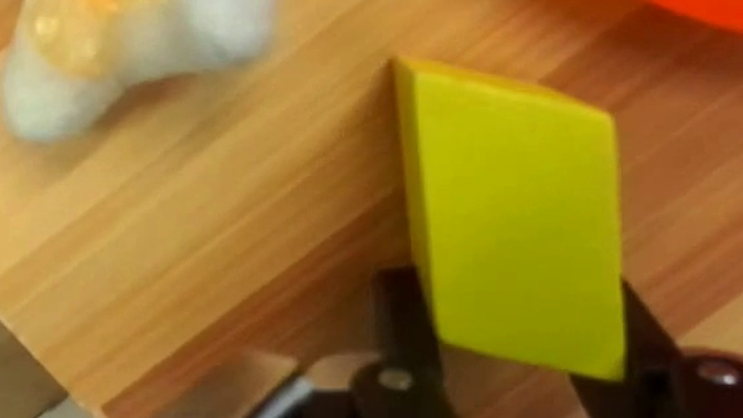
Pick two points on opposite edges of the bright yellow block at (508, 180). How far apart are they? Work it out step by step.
True size: about 4.2 cm
Edges: (504, 80), (517, 362)
Apparent size = sqrt((517 - 504)^2 + (362 - 80)^2) = 282 px
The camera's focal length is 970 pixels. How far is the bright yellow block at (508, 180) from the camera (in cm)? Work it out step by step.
Depth = focal length * true size / apparent size = 970 * 4.2 / 282 = 14.4 cm
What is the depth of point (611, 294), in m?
0.143
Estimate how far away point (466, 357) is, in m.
0.184
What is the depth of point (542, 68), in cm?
17.0
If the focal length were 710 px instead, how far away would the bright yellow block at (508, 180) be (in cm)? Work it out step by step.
Depth = focal length * true size / apparent size = 710 * 4.2 / 282 = 10.6 cm
